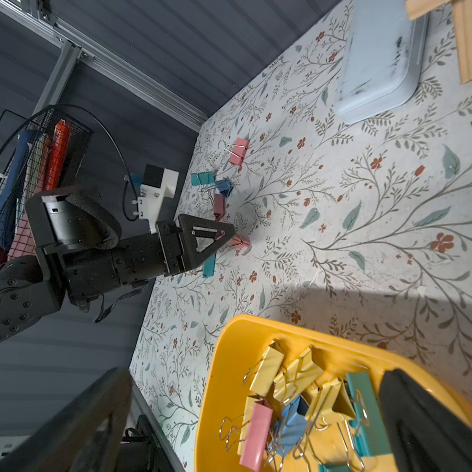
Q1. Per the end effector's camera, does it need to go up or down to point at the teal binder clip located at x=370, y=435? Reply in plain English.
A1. Should be down.

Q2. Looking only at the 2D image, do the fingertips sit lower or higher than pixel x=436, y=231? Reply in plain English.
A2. The fingertips are lower in the 2D image.

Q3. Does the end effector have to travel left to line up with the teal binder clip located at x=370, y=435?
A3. no

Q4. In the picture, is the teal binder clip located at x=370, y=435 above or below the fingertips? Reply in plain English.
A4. In the picture, the teal binder clip located at x=370, y=435 is below the fingertips.

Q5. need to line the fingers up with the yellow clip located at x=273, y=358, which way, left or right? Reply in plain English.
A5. Pretty sure it's right.

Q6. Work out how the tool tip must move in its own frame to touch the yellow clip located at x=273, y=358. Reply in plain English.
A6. It's 1.6 cm to the right, 15.8 cm down and 13.9 cm forward.

